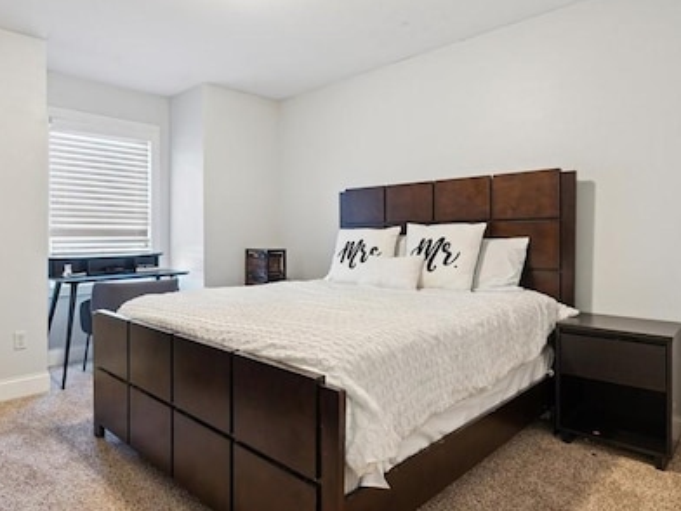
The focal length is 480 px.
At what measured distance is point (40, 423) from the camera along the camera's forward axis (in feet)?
8.45

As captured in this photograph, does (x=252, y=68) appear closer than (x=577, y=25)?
No

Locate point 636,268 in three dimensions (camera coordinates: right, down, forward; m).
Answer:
(1.61, 0.06, 3.02)

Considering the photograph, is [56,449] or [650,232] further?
[650,232]

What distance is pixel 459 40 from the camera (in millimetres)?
3597

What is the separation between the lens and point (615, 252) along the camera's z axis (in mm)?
3090

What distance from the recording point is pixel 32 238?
10.00 ft

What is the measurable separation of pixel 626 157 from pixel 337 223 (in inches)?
84.7

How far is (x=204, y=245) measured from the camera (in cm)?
427

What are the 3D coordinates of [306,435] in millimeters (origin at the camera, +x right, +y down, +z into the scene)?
(-112, 536, 1453)

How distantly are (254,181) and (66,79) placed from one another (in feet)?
6.34

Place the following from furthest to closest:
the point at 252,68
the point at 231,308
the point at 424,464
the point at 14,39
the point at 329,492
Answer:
the point at 252,68 > the point at 14,39 > the point at 231,308 > the point at 424,464 > the point at 329,492

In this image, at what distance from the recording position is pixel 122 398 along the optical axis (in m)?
2.25

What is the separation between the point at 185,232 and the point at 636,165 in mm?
3468

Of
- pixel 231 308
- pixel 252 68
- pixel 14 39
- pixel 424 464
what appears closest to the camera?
pixel 424 464

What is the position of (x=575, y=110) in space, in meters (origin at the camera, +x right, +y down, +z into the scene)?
(1.39, -0.89, 3.18)

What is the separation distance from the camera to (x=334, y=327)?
6.19ft

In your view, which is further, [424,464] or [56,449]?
[56,449]

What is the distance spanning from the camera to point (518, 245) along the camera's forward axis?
127 inches

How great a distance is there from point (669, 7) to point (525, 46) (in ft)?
2.36

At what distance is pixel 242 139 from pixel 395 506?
366cm

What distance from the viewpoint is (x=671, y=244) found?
9.57ft

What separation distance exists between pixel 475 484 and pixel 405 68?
2.98 m
